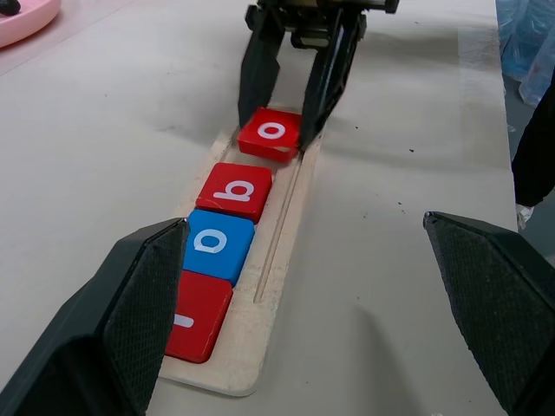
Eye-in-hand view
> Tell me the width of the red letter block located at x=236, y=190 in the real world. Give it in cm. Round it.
Best guess: 3 centimeters.
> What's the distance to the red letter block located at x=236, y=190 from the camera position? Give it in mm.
Close to 166 millimeters.
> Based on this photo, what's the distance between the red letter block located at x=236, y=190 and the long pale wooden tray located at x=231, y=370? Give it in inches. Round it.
I'd say 3 inches.
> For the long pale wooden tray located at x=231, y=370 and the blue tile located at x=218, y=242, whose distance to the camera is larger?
The blue tile, I'd say.
